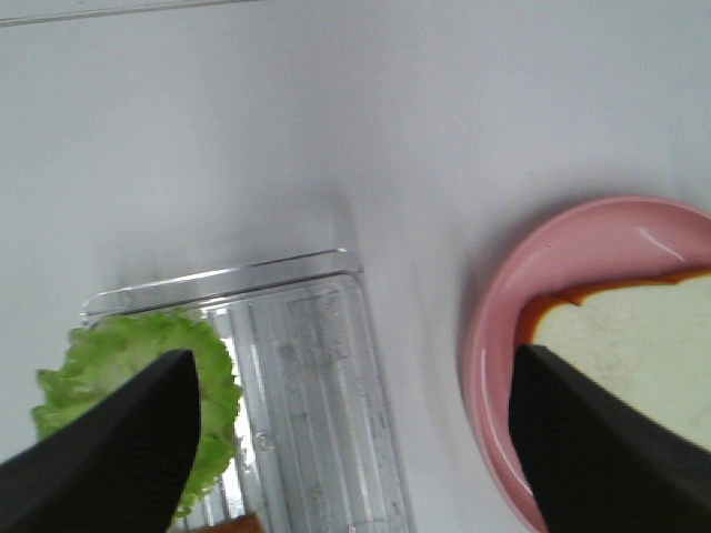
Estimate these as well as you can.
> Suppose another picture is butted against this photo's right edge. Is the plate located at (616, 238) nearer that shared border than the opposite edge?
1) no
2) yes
2) yes
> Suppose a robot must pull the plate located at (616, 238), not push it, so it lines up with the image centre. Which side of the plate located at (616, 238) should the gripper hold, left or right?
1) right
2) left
2) left
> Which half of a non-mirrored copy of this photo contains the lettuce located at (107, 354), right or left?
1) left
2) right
1) left
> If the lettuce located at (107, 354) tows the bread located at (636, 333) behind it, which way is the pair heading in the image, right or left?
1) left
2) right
1) left
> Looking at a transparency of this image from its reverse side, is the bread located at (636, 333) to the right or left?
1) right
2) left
2) left
